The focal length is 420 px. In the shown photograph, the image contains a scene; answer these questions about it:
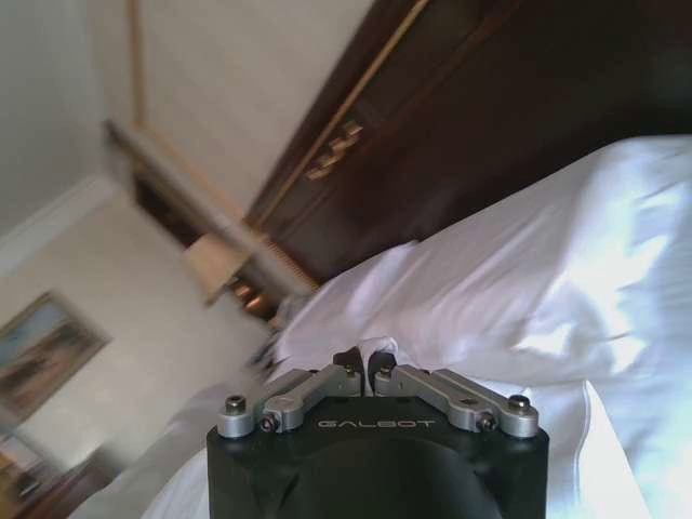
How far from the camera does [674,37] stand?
0.663 m

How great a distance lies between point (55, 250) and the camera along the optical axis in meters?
4.077
